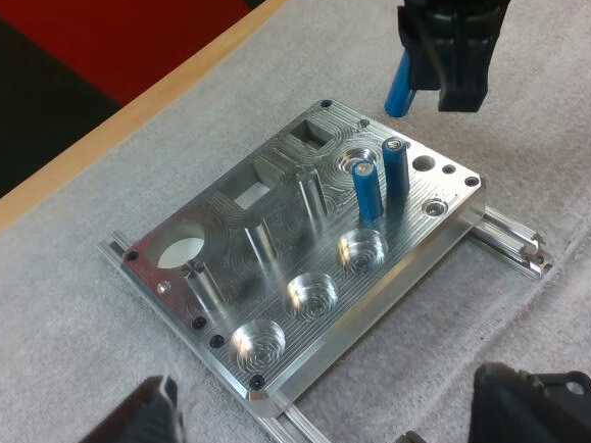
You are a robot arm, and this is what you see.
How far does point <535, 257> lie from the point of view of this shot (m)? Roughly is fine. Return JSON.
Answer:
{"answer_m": 0.46}
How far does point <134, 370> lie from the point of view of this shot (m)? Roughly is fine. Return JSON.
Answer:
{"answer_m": 0.49}
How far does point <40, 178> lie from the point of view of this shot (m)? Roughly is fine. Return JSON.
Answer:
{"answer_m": 0.67}
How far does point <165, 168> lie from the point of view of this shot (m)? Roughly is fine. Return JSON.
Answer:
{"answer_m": 0.63}
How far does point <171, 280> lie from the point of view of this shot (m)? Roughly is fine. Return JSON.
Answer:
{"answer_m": 0.47}
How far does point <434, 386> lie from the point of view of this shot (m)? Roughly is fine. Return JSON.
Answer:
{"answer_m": 0.43}
